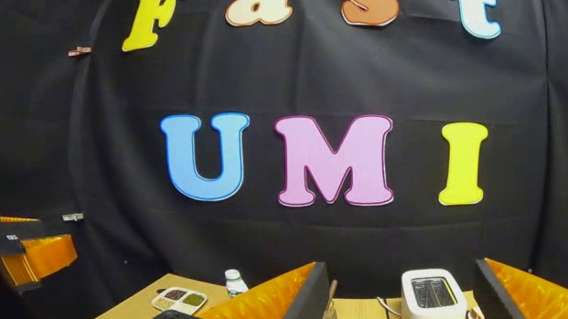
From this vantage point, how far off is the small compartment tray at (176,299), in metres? 0.82 m
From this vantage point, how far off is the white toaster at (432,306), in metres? 0.48 m
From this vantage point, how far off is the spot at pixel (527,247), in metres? 0.80 m
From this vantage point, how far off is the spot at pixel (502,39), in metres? 0.78 m
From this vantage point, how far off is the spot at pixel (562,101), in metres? 0.69 m
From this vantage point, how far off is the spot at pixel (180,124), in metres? 1.02 m
